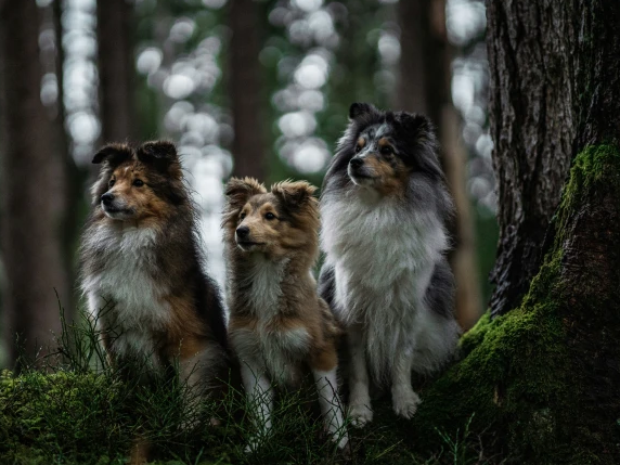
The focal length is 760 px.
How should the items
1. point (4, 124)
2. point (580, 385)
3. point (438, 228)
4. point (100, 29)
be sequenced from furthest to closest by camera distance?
point (100, 29), point (4, 124), point (438, 228), point (580, 385)

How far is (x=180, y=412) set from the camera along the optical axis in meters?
4.80

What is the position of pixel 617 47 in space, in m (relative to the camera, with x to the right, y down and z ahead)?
(2.01, -1.21, 5.10)

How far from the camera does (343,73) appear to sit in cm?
2268

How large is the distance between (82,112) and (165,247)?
17660 millimetres

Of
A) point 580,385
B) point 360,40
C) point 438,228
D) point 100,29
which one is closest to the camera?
point 580,385

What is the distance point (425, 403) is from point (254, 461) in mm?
1540

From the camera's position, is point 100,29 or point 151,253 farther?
point 100,29

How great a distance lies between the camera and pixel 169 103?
961 inches

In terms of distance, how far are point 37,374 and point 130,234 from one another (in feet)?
3.81

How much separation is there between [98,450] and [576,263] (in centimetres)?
329

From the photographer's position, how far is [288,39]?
20.8 m

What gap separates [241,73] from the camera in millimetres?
14804

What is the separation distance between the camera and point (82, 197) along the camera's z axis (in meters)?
19.1

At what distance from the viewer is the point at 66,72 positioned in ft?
67.6

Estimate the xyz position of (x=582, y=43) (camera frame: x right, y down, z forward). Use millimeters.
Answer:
(1861, -1290, 5312)

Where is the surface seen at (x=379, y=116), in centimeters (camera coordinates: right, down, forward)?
(55, -92, 608)

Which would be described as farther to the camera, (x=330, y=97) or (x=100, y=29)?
(x=330, y=97)

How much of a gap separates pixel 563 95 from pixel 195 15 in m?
19.9

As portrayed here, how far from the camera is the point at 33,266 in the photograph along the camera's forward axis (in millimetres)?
10859

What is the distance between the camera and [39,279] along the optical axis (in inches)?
428

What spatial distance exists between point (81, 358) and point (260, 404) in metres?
1.35

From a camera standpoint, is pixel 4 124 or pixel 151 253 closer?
pixel 151 253
